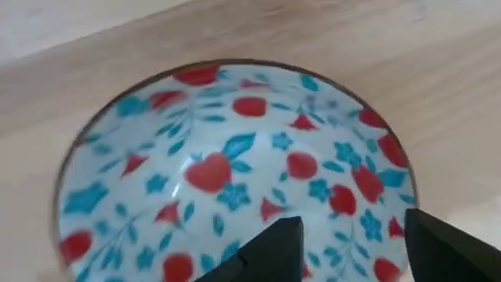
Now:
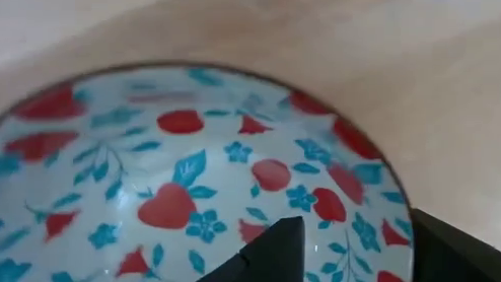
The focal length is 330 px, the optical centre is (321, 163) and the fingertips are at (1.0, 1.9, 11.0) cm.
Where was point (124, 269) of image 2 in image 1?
[160, 216]
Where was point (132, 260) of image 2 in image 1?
[168, 210]
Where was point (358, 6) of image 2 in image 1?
[392, 2]
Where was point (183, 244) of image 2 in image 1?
[211, 207]
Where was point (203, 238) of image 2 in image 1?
[229, 206]
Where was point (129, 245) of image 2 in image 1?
[170, 198]
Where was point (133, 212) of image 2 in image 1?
[182, 170]
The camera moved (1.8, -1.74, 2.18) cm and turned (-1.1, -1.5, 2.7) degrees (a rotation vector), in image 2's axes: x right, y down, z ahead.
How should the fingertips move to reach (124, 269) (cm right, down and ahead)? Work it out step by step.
Same point in image 1: (160, 216)
Lens distortion: small
Without the rotation = (160, 216) rotated by (1.1, 1.5, -2.7) degrees = (174, 216)
Parallax in y = 216 − 269 = -53 px
Pixels from centre = 216 − 163 = 53 px
Depth = (focal length × move down − pixels from centre × move ahead) / parallax = (330 × (-1.74) − 53 × 2.18) / (-53) = (-574.2 − 115.54) / (-53) = -689.74 / (-53) = 13.0 cm
Right of the camera = (x − centre x) × depth / focal length = (124 − 321) × 13.0 / 330 = -7.8 cm
Down from the camera = (y − centre y) × depth / focal length = (269 − 163) × 13.0 / 330 = 4.2 cm
From the fingertips = (right, down, depth) − fingertips = (-7.8, 4.2, 13.0) − (1.0, 1.9, 11.0) = (-8.8, 2.3, 2.0) cm
Between the fingers? no
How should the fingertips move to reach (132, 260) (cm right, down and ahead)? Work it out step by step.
Same point in image 1: (168, 210)
Lens distortion: small
Without the rotation = (168, 210) rotated by (1.1, 1.5, -2.7) degrees = (181, 210)
Parallax in y = 210 − 260 = -50 px
Pixels from centre = 210 − 163 = 47 px
Depth = (focal length × move down − pixels from centre × move ahead) / parallax = (330 × (-1.74) − 47 × 2.18) / (-50) = (-574.2 − 102.46) / (-50) = -676.66 / (-50) = 13.5 cm
Right of the camera = (x − centre x) × depth / focal length = (132 − 321) × 13.5 / 330 = -7.7 cm
Down from the camera = (y − centre y) × depth / focal length = (260 − 163) × 13.5 / 330 = 4.0 cm
From the fingertips = (right, down, depth) − fingertips = (-7.7, 4.0, 13.5) − (1.0, 1.9, 11.0) = (-8.7, 2.1, 2.5) cm
Between the fingers? no
